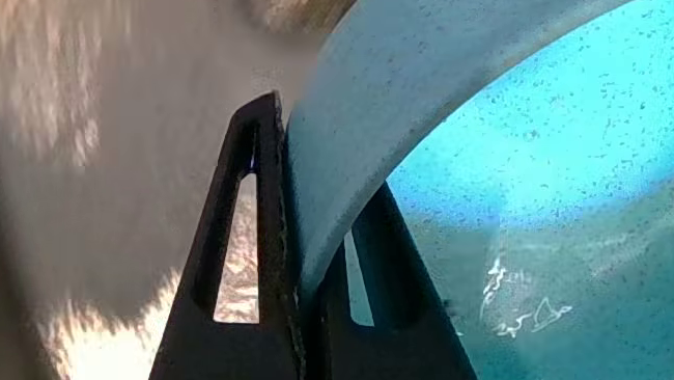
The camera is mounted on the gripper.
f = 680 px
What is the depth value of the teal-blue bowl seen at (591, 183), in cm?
17.7 cm

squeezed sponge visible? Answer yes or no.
no

